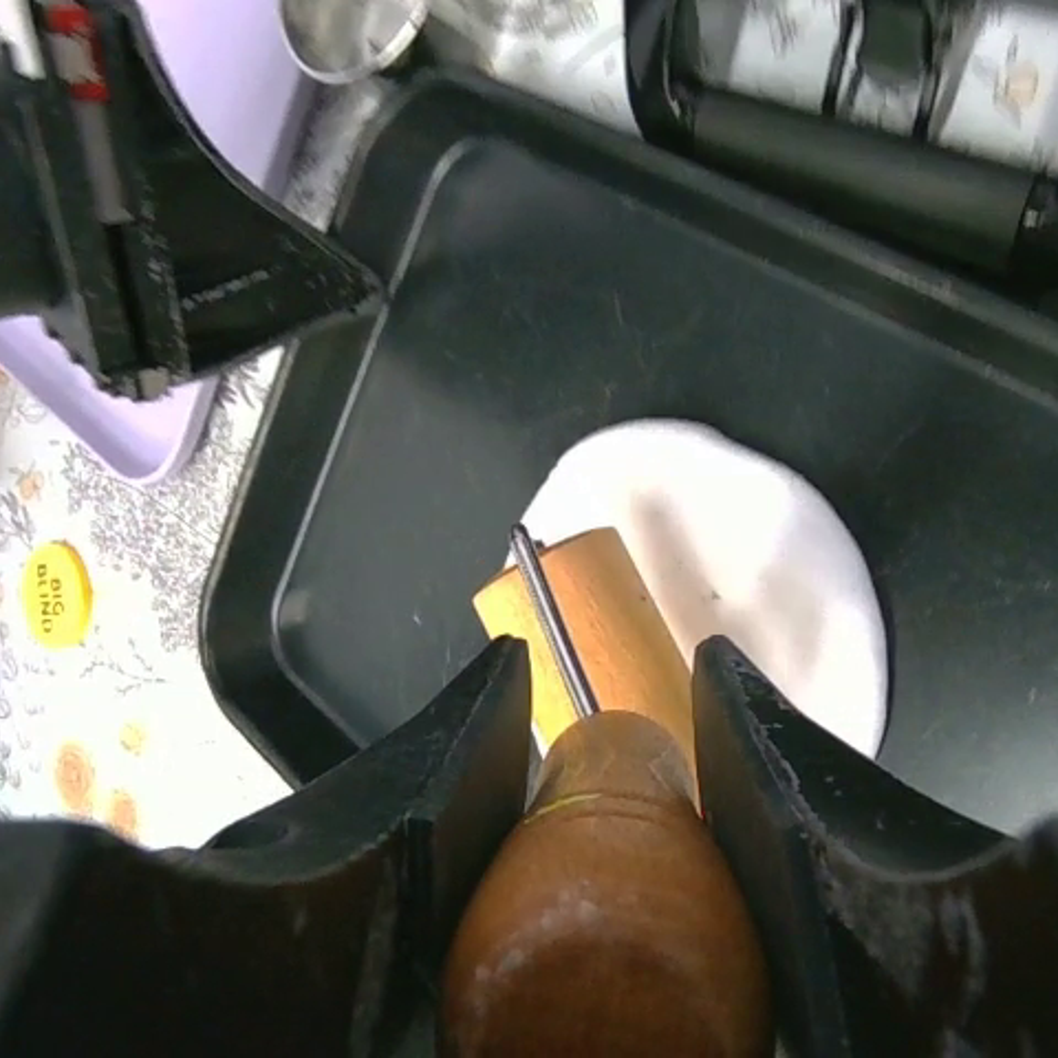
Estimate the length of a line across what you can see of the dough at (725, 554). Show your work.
Actual size: about 11.0 cm
Opposite edges: (567, 449), (888, 663)
Size in the image = sqrt((888 - 567)^2 + (663 - 449)^2) = 386 px
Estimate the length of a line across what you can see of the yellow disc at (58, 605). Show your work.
Actual size: about 5.1 cm
Opposite edges: (49, 541), (64, 648)
Size in the image = sqrt((64 - 49)^2 + (648 - 541)^2) = 108 px
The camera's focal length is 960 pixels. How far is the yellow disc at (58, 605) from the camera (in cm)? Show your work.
Depth = focal length * actual size / size in the image = 960 * 5.1 / 108 = 45.3 cm
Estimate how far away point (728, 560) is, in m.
0.25
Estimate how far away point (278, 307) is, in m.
0.30
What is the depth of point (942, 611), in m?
0.24
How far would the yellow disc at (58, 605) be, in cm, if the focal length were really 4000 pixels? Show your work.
Depth = focal length * actual size / size in the image = 4000 * 5.1 / 108 = 188.9 cm
